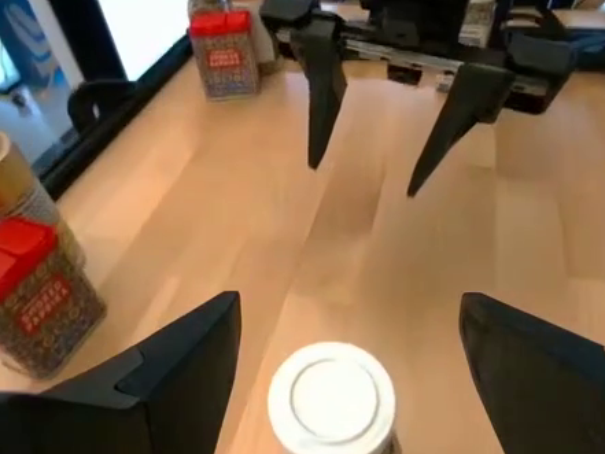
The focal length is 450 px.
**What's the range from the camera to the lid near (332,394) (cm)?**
15.2

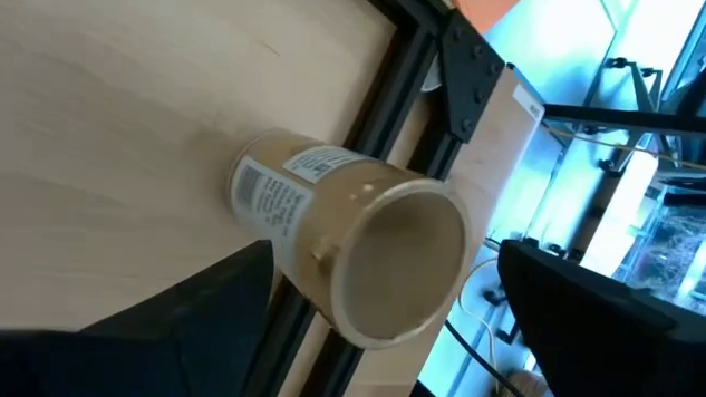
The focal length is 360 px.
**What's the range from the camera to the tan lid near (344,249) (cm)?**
9.9

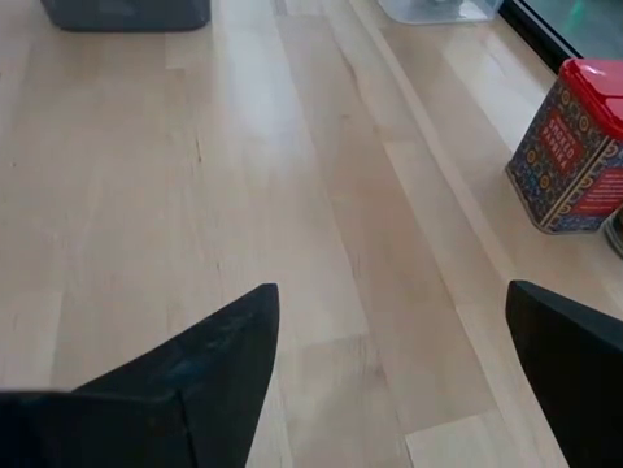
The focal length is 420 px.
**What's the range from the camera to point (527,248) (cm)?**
24.0

